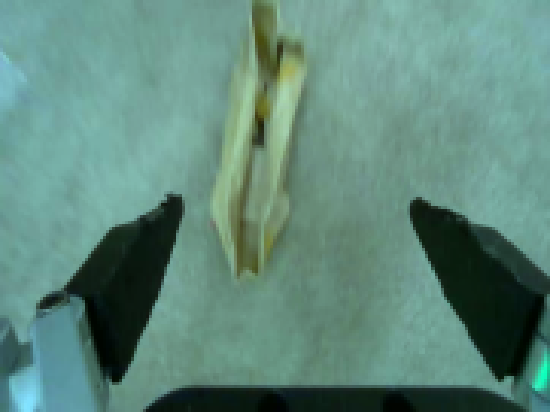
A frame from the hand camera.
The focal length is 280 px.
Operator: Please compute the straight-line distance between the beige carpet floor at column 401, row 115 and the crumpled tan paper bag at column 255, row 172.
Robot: Roughly 7 inches in a straight line.
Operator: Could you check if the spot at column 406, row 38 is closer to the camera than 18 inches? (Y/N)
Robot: Y
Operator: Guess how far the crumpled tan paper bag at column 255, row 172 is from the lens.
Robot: Roughly 10 inches from the viewpoint.
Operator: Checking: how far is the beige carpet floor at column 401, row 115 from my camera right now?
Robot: It's about 12 inches away.
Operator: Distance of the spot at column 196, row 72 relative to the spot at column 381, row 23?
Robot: My estimate is 8 inches.
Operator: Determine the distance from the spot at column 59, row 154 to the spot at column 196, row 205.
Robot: Close to 6 inches.
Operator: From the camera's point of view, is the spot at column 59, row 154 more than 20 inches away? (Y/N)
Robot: N
